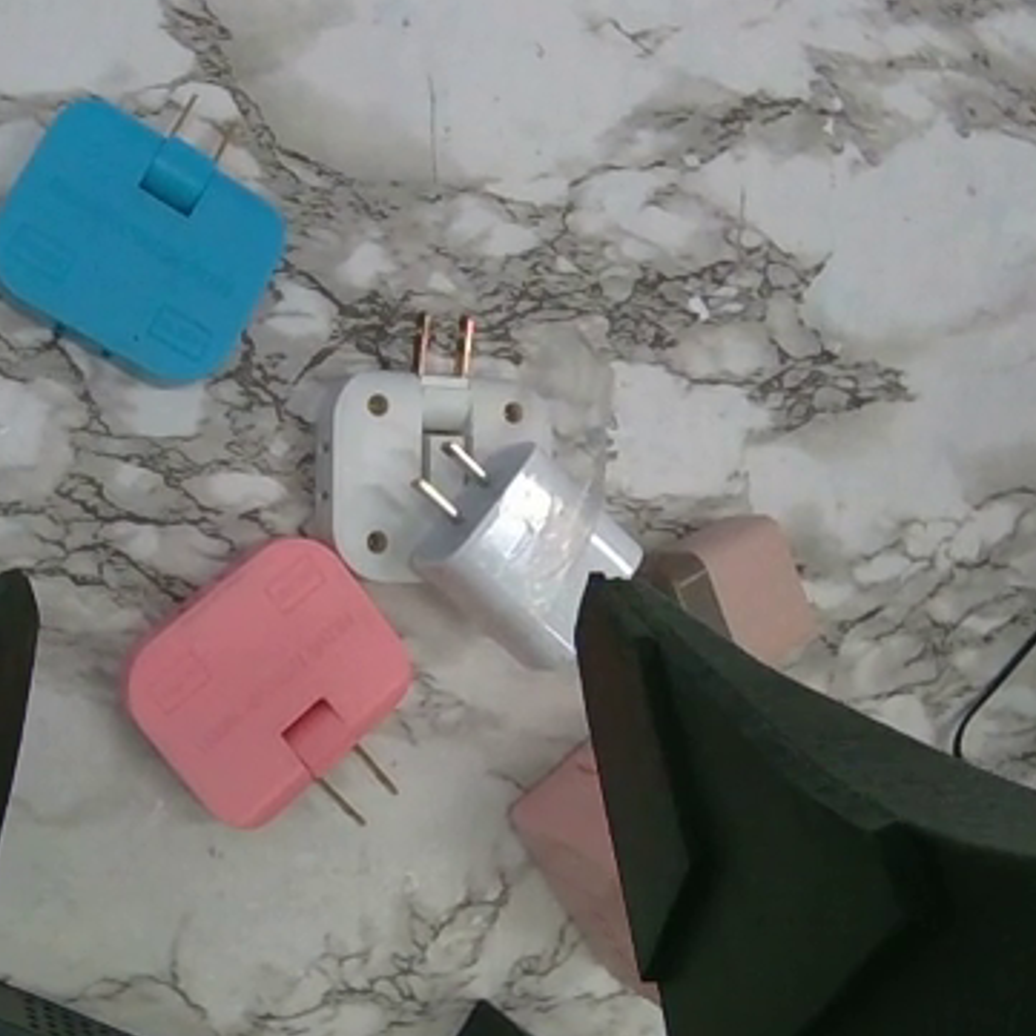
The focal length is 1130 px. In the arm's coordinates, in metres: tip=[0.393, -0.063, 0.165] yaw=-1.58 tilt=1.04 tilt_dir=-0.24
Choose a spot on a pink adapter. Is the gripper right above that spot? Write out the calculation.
Pink adapter: at (282, 664)
Going straight down, the gripper lands at: (130, 601)
Offset right in the picture ≈ 0.036 m
Offset up in the picture ≈ -0.016 m
Picture right, in the arm's axes = (cos(yaw), sin(yaw)) = (cos(-1.58), sin(-1.58)) = (-0.009, -1.000)
Picture up, in the arm's axes = (-sin(yaw), cos(yaw)) = (1.000, -0.009)
Move = offset right · picture right + offset up · picture up = 0.036 · (-0.009, -1.000) + (-0.016) · (1.000, -0.009) = (-0.016, -0.036) m
Goal = tip + move = (0.393, -0.063) + (-0.016, -0.036) = (0.377, -0.099) m
Length of the move = √((-0.016)² + (-0.036)²) = 0.039 m
Lined up (within 0.02 m)? 0.039 ≥ 0.02, so no
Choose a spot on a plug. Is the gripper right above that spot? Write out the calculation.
Plug: at (512, 549)
Going straight down, the gripper lands at: (130, 601)
Offset right in the picture ≈ 0.086 m
Offset up in the picture ≈ 0.012 m
Picture right, in the arm's axes = (cos(yaw), sin(yaw)) = (cos(-1.58), sin(-1.58)) = (-0.009, -1.000)
Picture up, in the arm's axes = (-sin(yaw), cos(yaw)) = (1.000, -0.009)
Move = offset right · picture right + offset up · picture up = 0.086 · (-0.009, -1.000) + 0.012 · (1.000, -0.009) = (0.011, -0.086) m
Goal = tip + move = (0.393, -0.063) + (0.011, -0.086) = (0.404, -0.149) m
Length of the move = √(0.011² + (-0.086)²) = 0.087 m
Lined up (within 0.02 m)? 0.087 ≥ 0.02, so no
